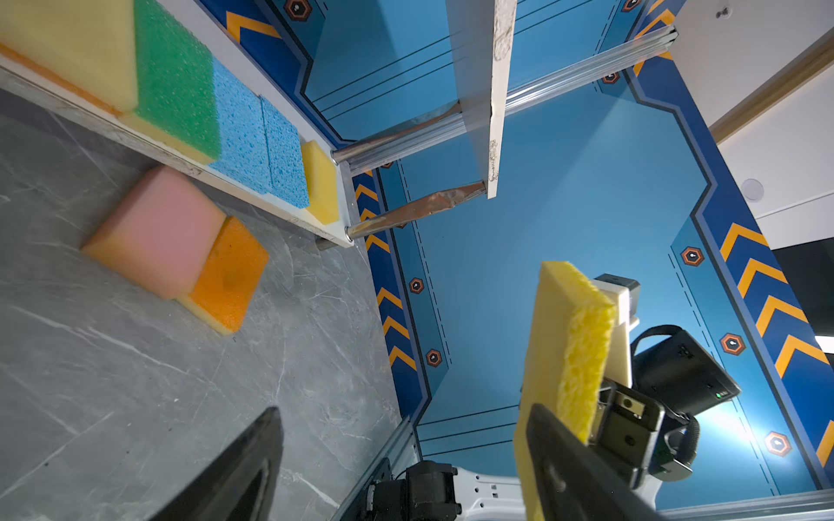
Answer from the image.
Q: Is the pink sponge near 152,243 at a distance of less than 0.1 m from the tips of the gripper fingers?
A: No.
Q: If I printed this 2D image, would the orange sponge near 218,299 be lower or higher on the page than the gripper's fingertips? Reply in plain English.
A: The orange sponge near 218,299 is higher in the 2D image.
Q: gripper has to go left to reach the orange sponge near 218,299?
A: Yes.
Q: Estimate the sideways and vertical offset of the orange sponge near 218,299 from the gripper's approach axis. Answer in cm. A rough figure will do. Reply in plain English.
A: The in-plane displacement from the gripper axis to the orange sponge near 218,299 amounts to 19 cm to the left and 9 cm down.
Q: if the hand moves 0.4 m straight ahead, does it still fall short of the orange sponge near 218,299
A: No.
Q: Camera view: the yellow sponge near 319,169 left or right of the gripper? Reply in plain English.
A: Relative to the end effector, the yellow sponge near 319,169 falls on the left.
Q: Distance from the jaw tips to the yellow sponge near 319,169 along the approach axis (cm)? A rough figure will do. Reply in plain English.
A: The along-axis distance from the fingertips to the yellow sponge near 319,169 works out to 40 cm.
